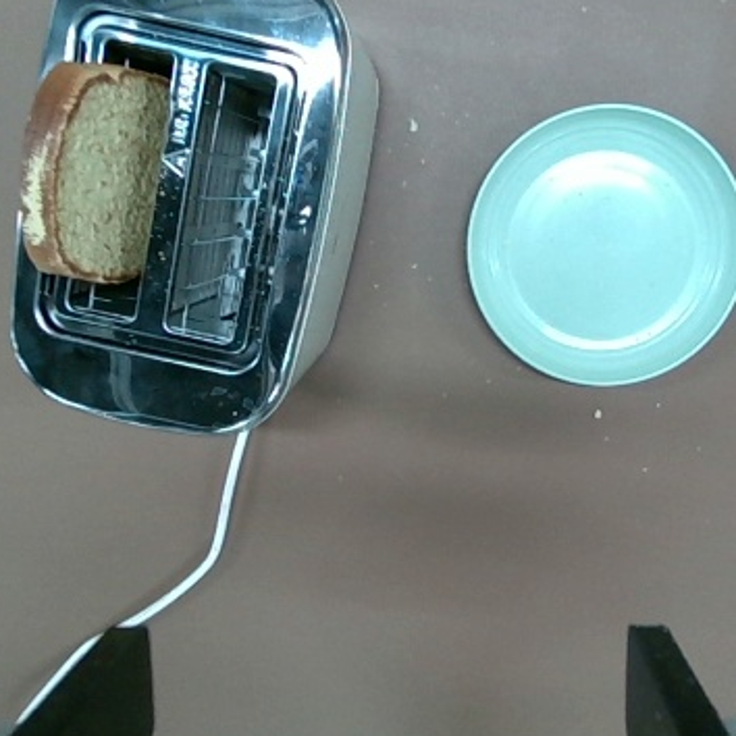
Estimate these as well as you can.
Question: Does the toaster at (294, 246) appear on the right-hand side relative to the gripper?
Answer: no

Question: Which direction along the image's vertical axis must the gripper shift to point at the toaster at (294, 246)?
Answer: up

Question: Looking down the gripper's axis, how far ahead of the tips is the toaster at (294, 246)?
Answer: 10.1 inches

